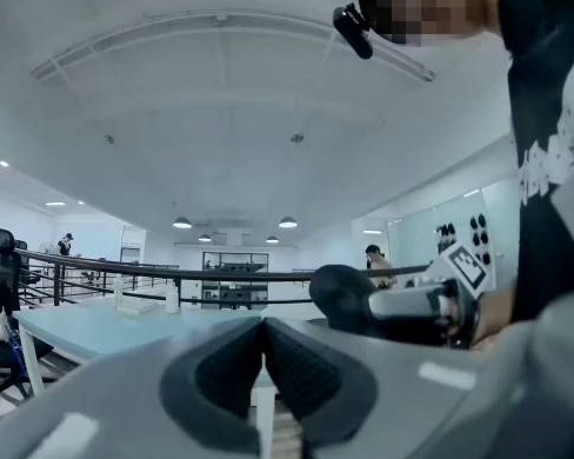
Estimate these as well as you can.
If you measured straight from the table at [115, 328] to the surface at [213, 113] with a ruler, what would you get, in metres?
around 3.16 meters
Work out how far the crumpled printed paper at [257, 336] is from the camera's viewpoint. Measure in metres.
can't see any crumpled printed paper
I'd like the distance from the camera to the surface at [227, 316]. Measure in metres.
around 1.03 meters
